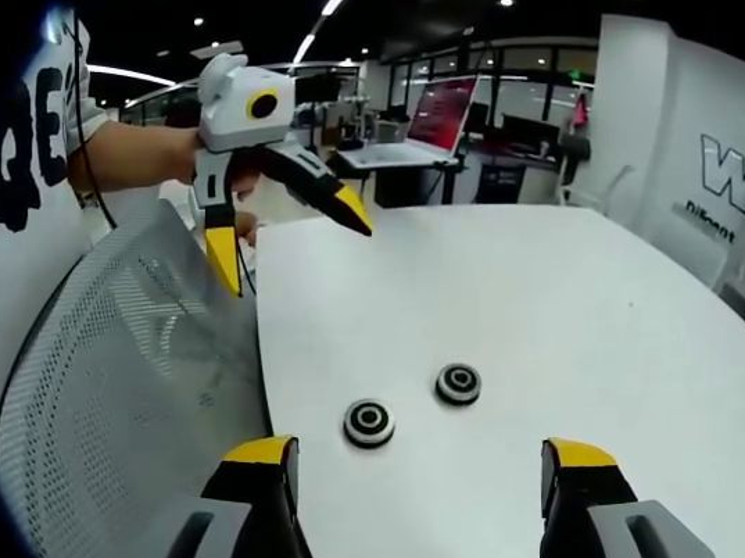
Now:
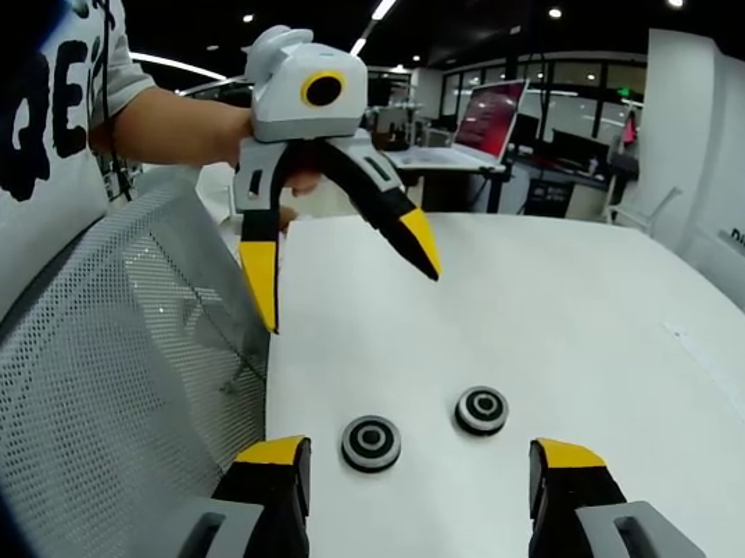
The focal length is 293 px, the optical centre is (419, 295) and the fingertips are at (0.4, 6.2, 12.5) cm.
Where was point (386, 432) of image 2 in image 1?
[381, 411]
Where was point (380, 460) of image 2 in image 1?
[378, 435]
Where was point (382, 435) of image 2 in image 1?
[378, 414]
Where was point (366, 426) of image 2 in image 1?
[364, 408]
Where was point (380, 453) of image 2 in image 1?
[378, 430]
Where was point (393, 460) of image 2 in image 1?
[389, 435]
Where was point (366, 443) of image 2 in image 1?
[365, 422]
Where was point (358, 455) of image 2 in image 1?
[359, 433]
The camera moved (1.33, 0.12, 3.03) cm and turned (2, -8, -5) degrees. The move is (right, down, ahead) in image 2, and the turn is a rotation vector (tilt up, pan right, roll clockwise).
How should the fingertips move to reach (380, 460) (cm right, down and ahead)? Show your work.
In image 1: (378, 435)
Lens distortion: noticeable, but triangulation still works here
With the camera's turn undone = (378, 435) rotated by (-2, 8, 5) degrees = (406, 444)
Shift in x = 406 - 380 = 26 px
Pixels from centre = 406 - 419 = -13 px
Depth = (focal length * move right - pixels from centre * move ahead) / shift = (293 * 1.33 - (-13) * 3.03) / 26 = (389.69 - (-39.39)) / 26 = 429.08 / 26 = 16.5 cm
Right of the camera: about -2.5 cm
Down from the camera: about 10.5 cm
Offset = (right, down, depth) - fingertips = (-2.5, 10.5, 16.5) - (0.4, 6.2, 12.5) = (-2.9, 4.3, 4.0) cm
Between the fingers? no
